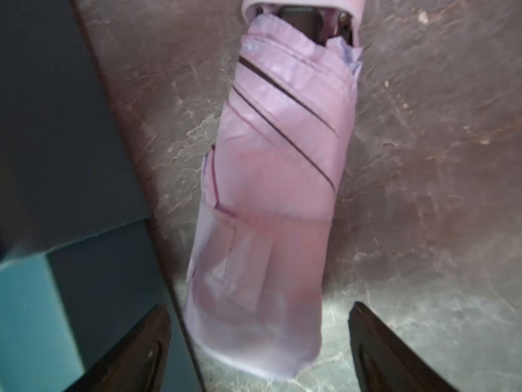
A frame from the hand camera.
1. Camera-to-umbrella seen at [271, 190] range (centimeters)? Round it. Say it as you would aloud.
Nine centimetres.
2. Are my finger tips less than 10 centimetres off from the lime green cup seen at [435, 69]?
Not in this picture.
